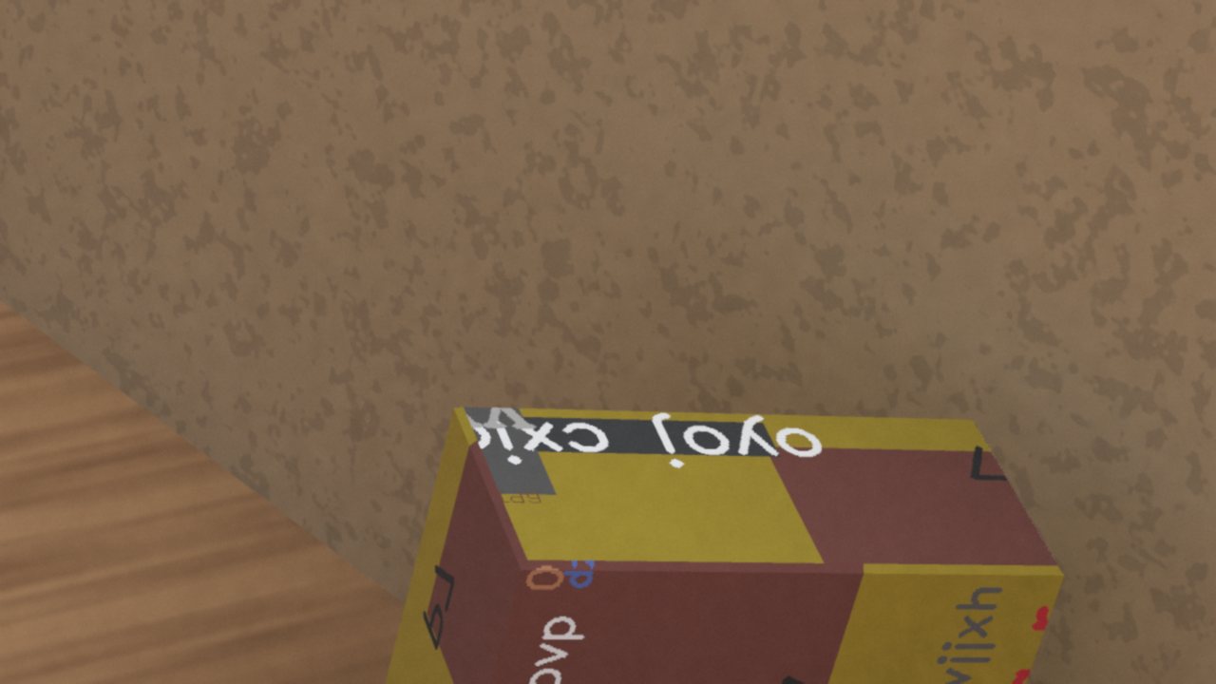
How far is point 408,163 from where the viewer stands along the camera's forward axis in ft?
1.85

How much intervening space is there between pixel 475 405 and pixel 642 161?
0.174 ft

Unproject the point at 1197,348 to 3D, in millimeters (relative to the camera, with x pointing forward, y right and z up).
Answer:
(485, 71, -1)

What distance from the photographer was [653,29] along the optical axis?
528 mm

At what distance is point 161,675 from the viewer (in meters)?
0.56

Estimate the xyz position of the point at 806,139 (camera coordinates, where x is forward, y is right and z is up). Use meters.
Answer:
(0.516, 0.025, 0.026)

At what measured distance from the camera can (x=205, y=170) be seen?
59.4cm

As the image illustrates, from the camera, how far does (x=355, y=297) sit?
58.0cm

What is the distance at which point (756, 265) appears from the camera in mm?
528

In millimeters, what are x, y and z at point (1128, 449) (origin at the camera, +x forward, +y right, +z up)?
(496, 64, -13)

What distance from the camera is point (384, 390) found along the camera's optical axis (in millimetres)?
582

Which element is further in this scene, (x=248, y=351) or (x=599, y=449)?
(x=248, y=351)

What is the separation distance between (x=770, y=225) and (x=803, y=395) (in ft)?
0.08

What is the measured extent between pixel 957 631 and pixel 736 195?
0.08 m

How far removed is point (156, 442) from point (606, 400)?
0.297 ft

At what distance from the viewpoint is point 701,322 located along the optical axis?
53.7 centimetres

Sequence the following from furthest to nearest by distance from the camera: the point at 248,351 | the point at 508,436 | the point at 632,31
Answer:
the point at 248,351 > the point at 632,31 > the point at 508,436

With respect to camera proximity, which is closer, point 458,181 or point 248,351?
point 458,181

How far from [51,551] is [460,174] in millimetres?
84

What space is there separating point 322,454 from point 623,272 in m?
0.07

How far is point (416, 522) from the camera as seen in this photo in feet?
1.92

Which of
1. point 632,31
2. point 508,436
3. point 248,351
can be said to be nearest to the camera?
point 508,436

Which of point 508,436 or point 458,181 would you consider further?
point 458,181
